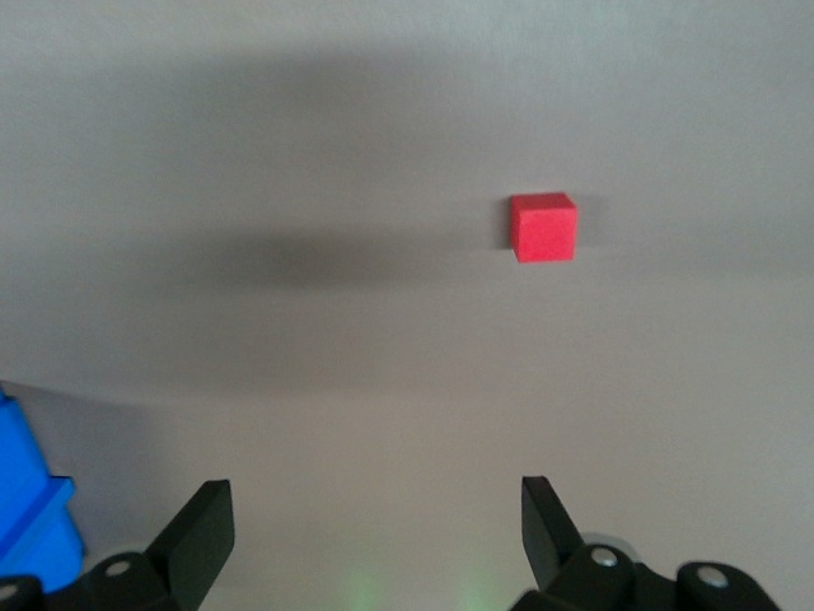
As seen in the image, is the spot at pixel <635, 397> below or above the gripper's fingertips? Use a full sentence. In the image, the spot at pixel <635, 397> is above the gripper's fingertips.
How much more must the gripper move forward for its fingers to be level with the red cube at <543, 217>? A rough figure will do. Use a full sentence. The red cube at <543, 217> lies ahead of the gripper tips, along the gripper axis, by 0.15 metres.
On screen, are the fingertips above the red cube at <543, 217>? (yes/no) No.
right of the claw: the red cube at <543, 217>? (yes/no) Yes
